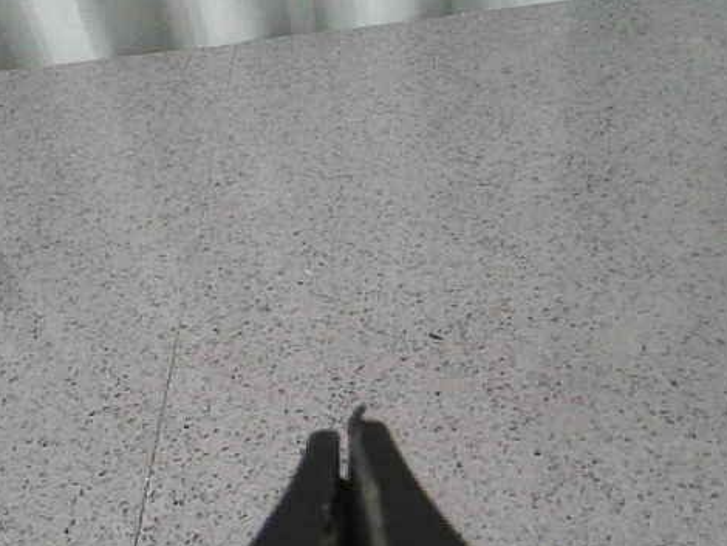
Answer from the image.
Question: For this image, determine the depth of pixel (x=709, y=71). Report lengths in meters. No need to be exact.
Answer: 0.51

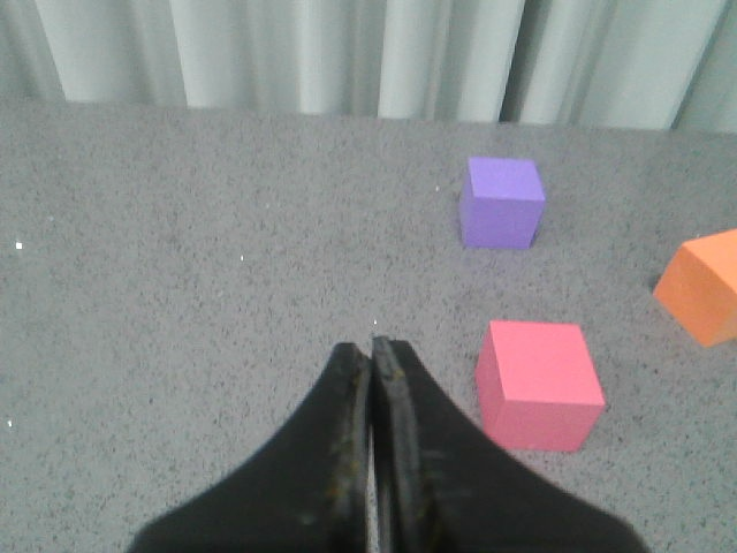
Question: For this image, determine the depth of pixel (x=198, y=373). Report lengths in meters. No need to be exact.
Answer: 0.41

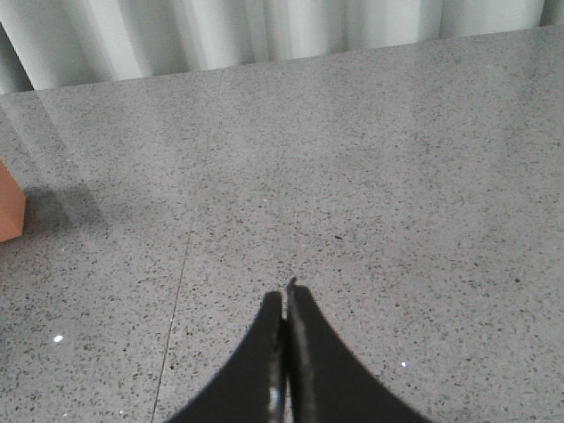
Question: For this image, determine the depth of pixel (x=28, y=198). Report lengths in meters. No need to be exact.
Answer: 0.44

